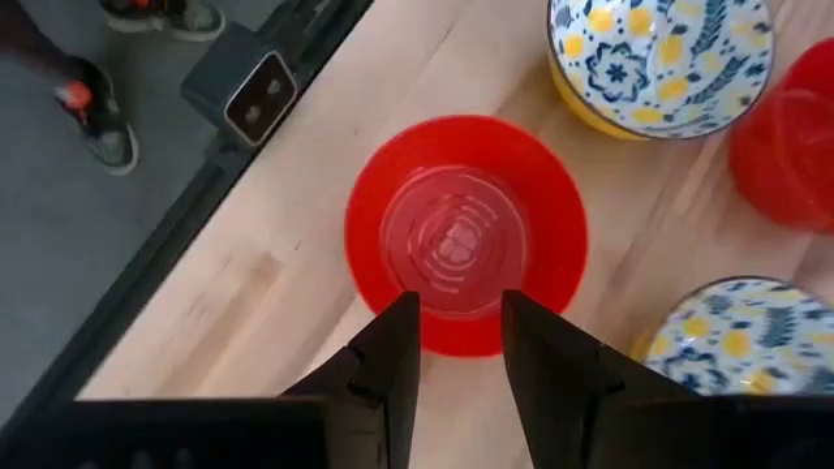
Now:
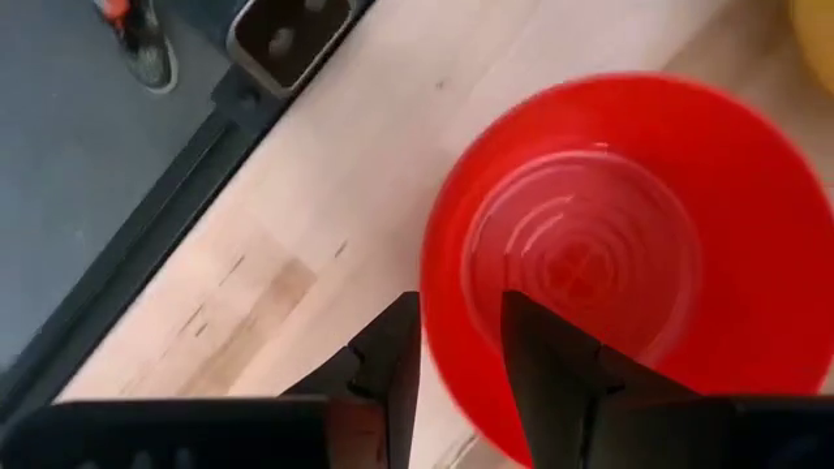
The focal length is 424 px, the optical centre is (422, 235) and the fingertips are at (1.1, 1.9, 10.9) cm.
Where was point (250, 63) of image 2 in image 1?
[234, 128]
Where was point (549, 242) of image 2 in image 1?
[436, 225]
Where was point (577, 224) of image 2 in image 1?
[454, 212]
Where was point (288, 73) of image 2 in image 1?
[257, 133]
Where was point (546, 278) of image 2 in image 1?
[433, 247]
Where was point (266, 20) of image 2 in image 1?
[243, 102]
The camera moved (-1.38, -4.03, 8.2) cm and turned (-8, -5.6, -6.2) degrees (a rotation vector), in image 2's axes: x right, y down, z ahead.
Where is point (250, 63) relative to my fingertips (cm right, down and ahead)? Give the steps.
Match in image 1: (234, 128)
Lens distortion: small
Without the rotation = (234, 128) rotated by (8, 5.6, 6.2) degrees = (290, 50)
Shift in x = 290 − 250 = 40 px
Pixels from centre = 290 − 422 = -132 px
Depth = (focal length × move right − pixels from centre × move ahead) / shift = (424 × (-1.38) − (-132) × 8.2) / 40 = (-585.12 − (-1082.4)) / 40 = 497.28 / 40 = 12.4 cm
Right of the camera = (x − centre x) × depth / focal length = (250 − 422) × 12.4 / 424 = -5.0 cm
Down from the camera = (y − centre y) × depth / focal length = (63 − 235) × 12.4 / 424 = -5.0 cm
Offset = (right, down, depth) − fingertips = (-5.0, -5.0, 12.4) − (1.1, 1.9, 10.9) = (-6.1, -6.9, 1.5) cm
Between the fingers? no
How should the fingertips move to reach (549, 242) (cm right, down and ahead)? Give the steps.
Match in image 1: (436, 225)
Lens distortion: small
Without the rotation = (436, 225) rotated by (8, 5.6, 6.2) degrees = (482, 169)
Shift in y = 169 − 242 = -73 px
Pixels from centre = 169 − 235 = -66 px
Depth = (focal length × move down − pixels from centre × move ahead) / shift = (424 × (-4.03) − (-66) × 8.2) / (-73) = (-1708.72 − (-541.2)) / (-73) = -1167.52 / (-73) = 16.0 cm
Right of the camera = (x − centre x) × depth / focal length = (549 − 422) × 16.0 / 424 = 4.8 cm
Down from the camera = (y − centre y) × depth / focal length = (242 − 235) × 16.0 / 424 = 0.3 cm
Offset = (right, down, depth) − fingertips = (4.8, 0.3, 16.0) − (1.1, 1.9, 10.9) = (3.7, -1.6, 5.1) cm
Between the fingers? no
